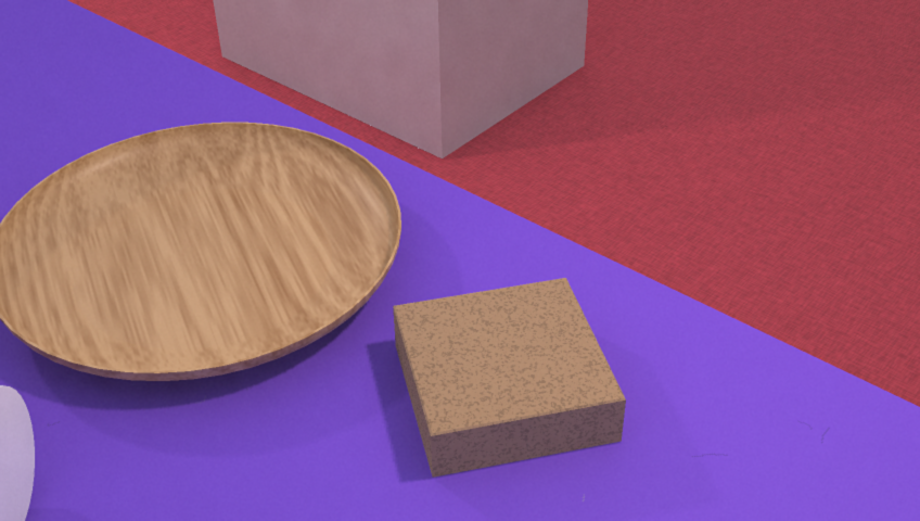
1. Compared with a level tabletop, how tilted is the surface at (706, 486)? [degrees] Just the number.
0
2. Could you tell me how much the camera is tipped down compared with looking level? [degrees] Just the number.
39
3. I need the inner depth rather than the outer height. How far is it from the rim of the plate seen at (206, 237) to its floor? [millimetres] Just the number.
22
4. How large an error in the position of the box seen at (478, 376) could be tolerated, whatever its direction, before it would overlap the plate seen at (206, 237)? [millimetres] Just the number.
18
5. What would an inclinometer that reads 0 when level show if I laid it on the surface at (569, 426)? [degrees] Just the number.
90
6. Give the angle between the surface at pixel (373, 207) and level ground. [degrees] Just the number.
28
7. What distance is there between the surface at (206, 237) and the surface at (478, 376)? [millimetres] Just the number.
203
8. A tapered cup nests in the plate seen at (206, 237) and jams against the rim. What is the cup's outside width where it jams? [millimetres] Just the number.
211
